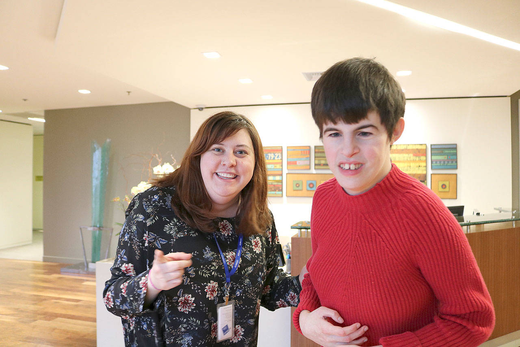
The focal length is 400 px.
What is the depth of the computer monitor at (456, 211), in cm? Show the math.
Endpoints: (447, 207), (464, 206)
True size ≈ 13.5 cm
Size in the image = √((464 − 447)² + (207 − 206)²) = 17 px
Distance from the camera = focal length × true size / size in the image = 400 × 13.5 / 17 = 317.6 cm
